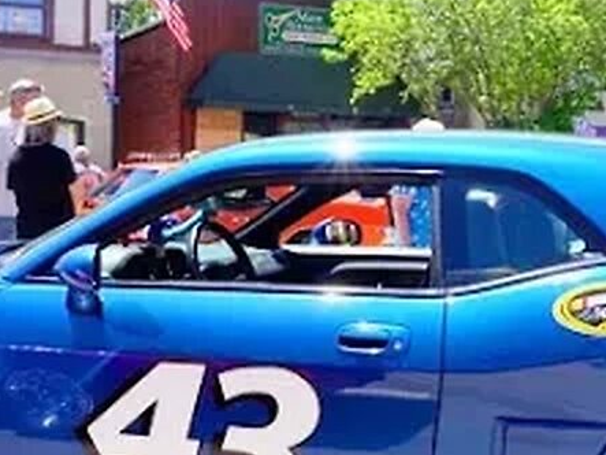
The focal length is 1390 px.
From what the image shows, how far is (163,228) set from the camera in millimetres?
4528

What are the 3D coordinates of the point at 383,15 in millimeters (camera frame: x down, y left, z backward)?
(-3979, -1525, -26138)

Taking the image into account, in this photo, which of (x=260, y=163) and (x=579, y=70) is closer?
(x=260, y=163)

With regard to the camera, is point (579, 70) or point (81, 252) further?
point (579, 70)

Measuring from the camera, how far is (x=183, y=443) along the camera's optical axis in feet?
12.5

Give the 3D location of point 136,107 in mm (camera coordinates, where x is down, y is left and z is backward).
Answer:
(-2494, 3439, -29481)

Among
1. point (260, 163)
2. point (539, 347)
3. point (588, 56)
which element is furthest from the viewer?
point (588, 56)

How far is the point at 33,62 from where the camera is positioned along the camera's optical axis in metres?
27.0

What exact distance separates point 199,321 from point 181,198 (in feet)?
1.45

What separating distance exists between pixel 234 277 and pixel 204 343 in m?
0.73

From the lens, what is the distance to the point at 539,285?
3572mm

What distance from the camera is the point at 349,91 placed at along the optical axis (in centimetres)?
2878

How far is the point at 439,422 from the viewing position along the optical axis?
3.53 m

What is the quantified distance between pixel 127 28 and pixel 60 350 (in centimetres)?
4774

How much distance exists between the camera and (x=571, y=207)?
3.66 meters

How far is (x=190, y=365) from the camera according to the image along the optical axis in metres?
3.79

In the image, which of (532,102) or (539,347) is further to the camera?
(532,102)

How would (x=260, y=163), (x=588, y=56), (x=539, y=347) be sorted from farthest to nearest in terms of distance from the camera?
(x=588, y=56), (x=260, y=163), (x=539, y=347)

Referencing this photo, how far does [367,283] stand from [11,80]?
889 inches

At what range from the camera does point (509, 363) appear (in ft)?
11.4

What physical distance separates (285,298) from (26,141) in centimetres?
411

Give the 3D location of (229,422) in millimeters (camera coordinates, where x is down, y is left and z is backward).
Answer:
(521, 194, -3759)

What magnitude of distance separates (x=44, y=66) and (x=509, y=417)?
2452 cm
